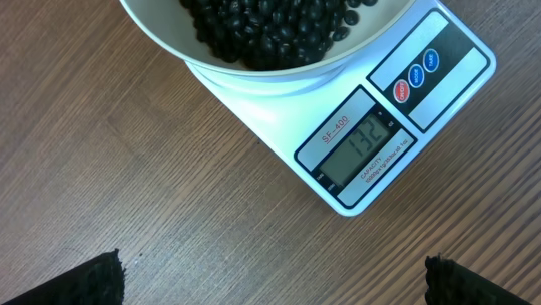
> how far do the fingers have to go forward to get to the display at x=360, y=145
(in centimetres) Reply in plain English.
Moving straight along its axis, the tool tip reaches the level of the display at x=360, y=145 after 13.3 cm.
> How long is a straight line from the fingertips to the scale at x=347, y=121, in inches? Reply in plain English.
The distance separating the scale at x=347, y=121 from the fingertips is 5.8 in.
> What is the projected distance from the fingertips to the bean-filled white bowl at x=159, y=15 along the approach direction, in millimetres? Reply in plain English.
Counting only the direction the gripper points, the bean-filled white bowl at x=159, y=15 is ahead of the jaw tips by 127 mm.
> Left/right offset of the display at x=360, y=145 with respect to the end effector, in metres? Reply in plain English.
To line the gripper up with the display at x=360, y=145, it needs to move 0.053 m to the right.
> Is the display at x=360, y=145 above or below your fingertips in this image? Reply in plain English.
In the image, the display at x=360, y=145 is above the fingertips.
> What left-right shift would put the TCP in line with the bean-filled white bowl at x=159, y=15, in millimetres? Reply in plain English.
Seen from the wrist camera, the bean-filled white bowl at x=159, y=15 is offset from the fingertips by 69 mm to the left.
